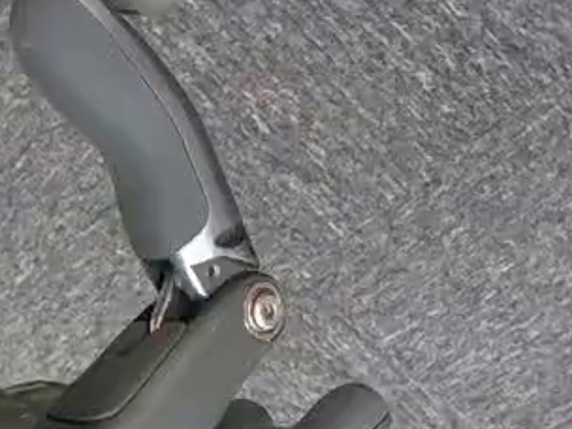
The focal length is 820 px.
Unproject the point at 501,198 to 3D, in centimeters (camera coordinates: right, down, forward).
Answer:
(18.3, -1.3, 71.2)

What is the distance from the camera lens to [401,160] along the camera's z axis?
71.3 centimetres

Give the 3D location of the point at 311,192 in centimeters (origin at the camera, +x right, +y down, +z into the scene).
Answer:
(2.2, -1.9, 74.7)

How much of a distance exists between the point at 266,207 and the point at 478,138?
0.658 feet

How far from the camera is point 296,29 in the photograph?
67.3cm

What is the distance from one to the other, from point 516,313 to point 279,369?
0.815 feet

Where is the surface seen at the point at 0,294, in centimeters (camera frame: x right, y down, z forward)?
(-32.3, 9.0, 89.6)

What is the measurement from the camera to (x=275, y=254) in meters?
0.788

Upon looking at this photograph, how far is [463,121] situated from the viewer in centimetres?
68.5

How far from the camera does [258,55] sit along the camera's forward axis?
0.691 metres

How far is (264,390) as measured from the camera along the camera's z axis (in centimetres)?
87.5

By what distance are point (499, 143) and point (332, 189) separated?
148 millimetres

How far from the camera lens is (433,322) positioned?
0.793m

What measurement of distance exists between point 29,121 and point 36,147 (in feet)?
0.091

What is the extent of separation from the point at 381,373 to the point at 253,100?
31.5cm

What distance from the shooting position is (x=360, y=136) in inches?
27.92

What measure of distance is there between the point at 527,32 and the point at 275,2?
7.70 inches

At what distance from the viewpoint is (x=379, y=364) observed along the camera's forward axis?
0.829 meters
